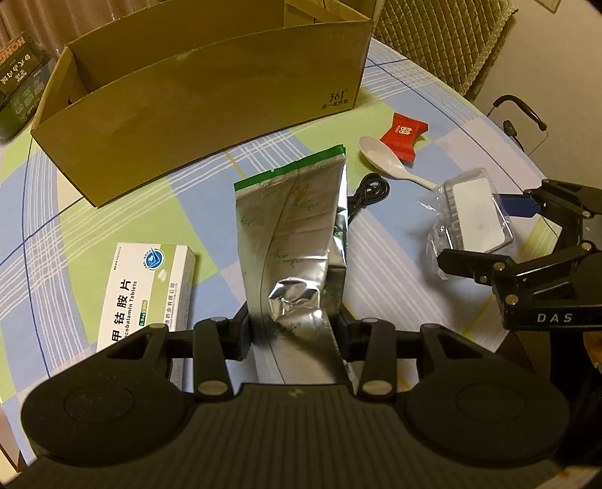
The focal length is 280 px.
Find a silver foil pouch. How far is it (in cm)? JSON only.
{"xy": [291, 209], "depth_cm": 13.2}
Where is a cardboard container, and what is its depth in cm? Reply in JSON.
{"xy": [176, 82], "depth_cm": 18.2}
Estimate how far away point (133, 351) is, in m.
0.08
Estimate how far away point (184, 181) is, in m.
0.27
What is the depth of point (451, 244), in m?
0.17
